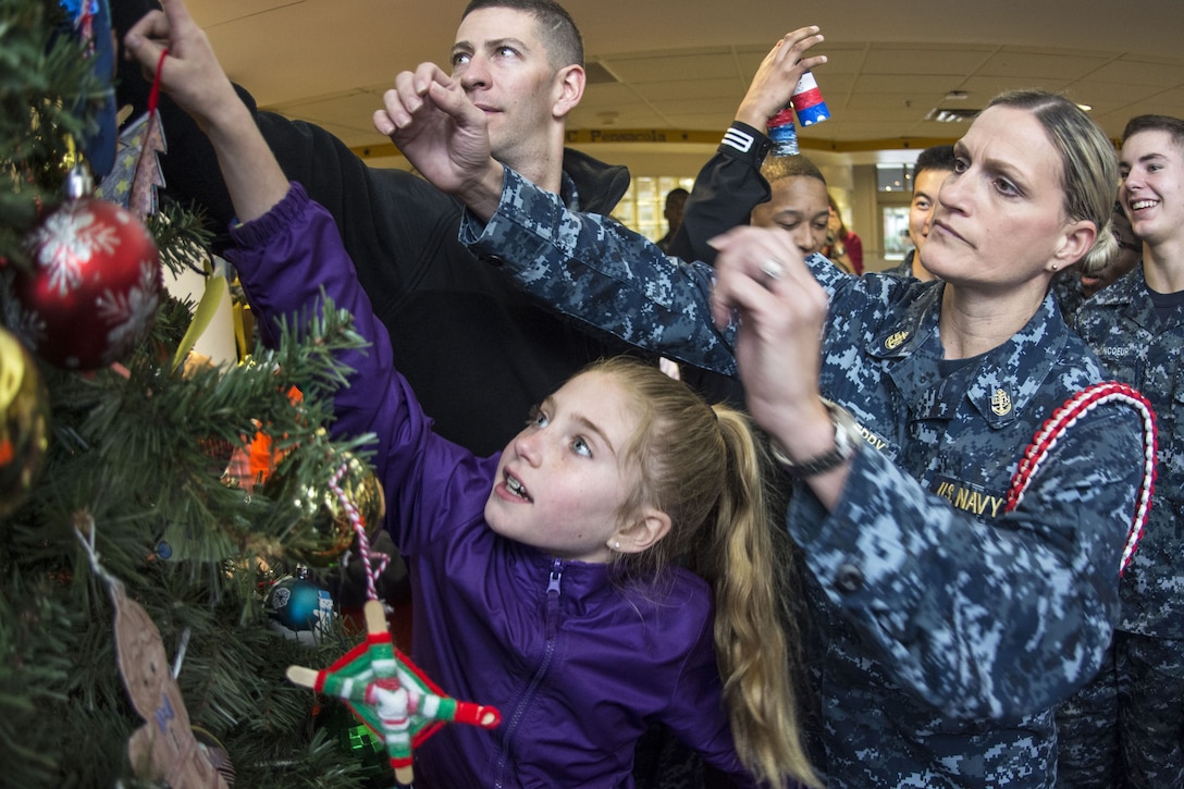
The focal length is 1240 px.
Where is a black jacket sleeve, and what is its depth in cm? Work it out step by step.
Pixel: (724, 193)
Opposite edges: (685, 259), (757, 131)
Span in the image = √((757 − 685)² + (259 − 131)²) = 147 px
Physical span ≈ 16.6 cm
Depth = focal length × physical span ÷ span in the image = 1240 × 16.6 ÷ 147 = 140.0 cm
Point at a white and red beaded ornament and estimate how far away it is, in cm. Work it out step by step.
Pixel: (86, 281)
Opposite edges: (79, 369), (86, 172)
Span in the image = √((86 − 79)² + (369 − 172)²) = 197 px
Physical span ≈ 8.8 cm
Depth = focal length × physical span ÷ span in the image = 1240 × 8.8 ÷ 197 = 55.4 cm
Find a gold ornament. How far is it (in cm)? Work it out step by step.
Pixel: (333, 507)
Opposite edges: (264, 493), (385, 509)
Span in the image = √((385 − 264)² + (509 − 493)²) = 122 px
Physical span ≈ 6.9 cm
Depth = focal length × physical span ÷ span in the image = 1240 × 6.9 ÷ 122 = 70.1 cm
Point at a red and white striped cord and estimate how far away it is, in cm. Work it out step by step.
Pixel: (1068, 422)
Opposite edges: (1057, 410), (1148, 509)
Span in the image = √((1148 − 1057)² + (509 − 410)²) = 134 px
Physical span ≈ 10.6 cm
Depth = focal length × physical span ÷ span in the image = 1240 × 10.6 ÷ 134 = 98.1 cm
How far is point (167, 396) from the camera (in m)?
0.643
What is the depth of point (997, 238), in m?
1.078
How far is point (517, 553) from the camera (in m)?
1.043
